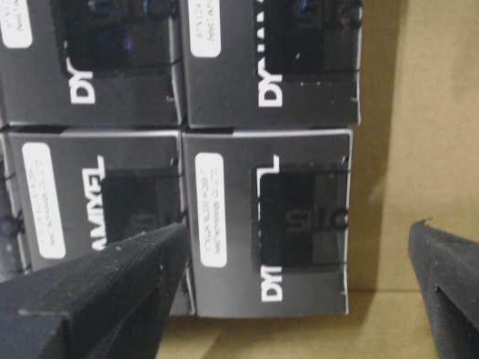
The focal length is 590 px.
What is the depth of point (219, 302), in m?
0.183
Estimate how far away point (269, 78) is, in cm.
15.8
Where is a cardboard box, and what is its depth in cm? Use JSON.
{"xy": [270, 64], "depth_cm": 15.6}
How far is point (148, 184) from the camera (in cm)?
16.8
